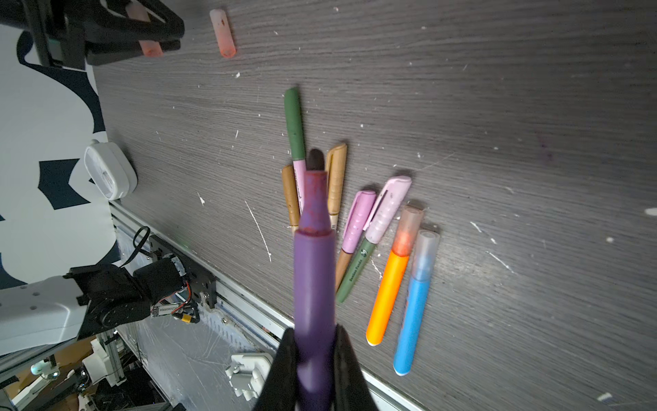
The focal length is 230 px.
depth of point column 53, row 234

50.3 cm

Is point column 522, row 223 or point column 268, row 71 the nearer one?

point column 522, row 223

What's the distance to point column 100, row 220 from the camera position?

56.9 cm

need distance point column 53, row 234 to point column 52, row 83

29.4 cm

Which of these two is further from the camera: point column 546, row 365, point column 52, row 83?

point column 52, row 83

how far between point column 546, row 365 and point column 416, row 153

16.5 cm

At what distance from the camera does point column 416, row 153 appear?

17.1 cm

